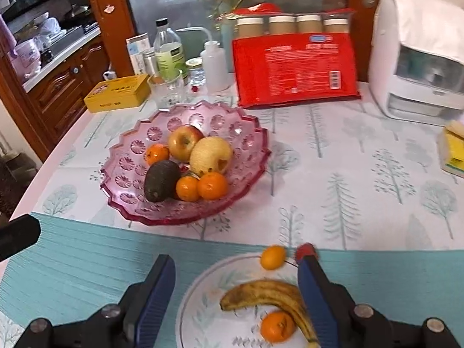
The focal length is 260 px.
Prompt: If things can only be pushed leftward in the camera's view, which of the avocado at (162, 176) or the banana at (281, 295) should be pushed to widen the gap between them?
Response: the avocado

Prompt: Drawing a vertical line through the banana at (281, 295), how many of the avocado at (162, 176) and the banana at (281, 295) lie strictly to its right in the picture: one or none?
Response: none

